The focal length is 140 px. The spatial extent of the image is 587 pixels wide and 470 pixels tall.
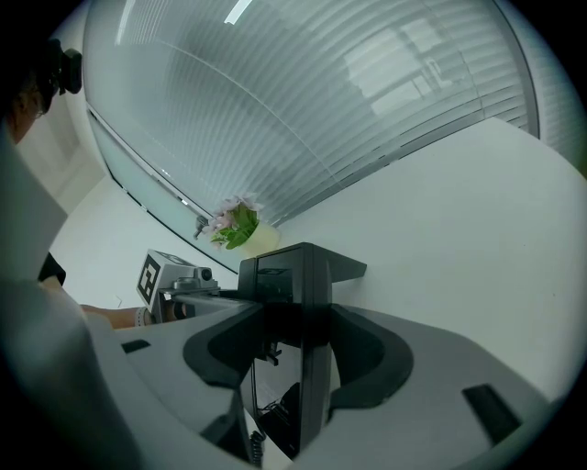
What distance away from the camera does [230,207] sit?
345mm

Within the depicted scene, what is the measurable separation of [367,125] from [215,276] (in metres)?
1.698

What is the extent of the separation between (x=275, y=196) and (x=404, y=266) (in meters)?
0.385

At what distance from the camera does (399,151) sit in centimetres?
23.1

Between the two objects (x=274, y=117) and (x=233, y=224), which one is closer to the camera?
(x=274, y=117)

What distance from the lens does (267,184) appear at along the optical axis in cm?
40.8

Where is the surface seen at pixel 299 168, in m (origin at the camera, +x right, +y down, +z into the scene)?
(0.013, -0.170, 0.340)

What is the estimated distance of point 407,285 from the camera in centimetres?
12.7

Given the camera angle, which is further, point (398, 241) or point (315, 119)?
point (315, 119)

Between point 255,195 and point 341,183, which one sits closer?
point 341,183

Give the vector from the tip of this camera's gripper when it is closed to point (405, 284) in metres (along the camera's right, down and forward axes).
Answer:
(0.135, 0.005, 0.022)

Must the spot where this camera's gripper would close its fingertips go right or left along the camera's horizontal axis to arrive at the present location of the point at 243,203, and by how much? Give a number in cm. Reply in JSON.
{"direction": "left", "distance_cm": 12.6}

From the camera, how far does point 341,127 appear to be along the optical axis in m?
0.236

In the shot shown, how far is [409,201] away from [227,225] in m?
0.423

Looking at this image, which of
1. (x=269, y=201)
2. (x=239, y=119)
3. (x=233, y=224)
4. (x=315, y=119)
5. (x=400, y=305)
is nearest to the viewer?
(x=400, y=305)

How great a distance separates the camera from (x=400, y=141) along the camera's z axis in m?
0.214

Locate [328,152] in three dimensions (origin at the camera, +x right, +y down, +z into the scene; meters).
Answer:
(0.079, -0.186, 0.288)

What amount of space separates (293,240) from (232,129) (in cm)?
33.5

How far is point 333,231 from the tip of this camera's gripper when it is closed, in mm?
196

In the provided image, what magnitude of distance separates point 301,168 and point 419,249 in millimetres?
309

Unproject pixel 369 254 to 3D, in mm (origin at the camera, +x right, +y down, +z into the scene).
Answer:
(110, 31, 190)

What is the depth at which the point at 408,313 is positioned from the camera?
0.361ft

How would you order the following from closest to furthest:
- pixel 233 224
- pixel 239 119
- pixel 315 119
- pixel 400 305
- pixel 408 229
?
1. pixel 400 305
2. pixel 408 229
3. pixel 315 119
4. pixel 239 119
5. pixel 233 224

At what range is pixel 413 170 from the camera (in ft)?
0.610

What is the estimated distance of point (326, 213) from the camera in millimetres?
317

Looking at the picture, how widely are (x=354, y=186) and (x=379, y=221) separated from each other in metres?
0.118

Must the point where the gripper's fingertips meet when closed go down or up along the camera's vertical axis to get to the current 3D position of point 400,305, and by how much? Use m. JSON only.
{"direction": "down", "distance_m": 0.026}
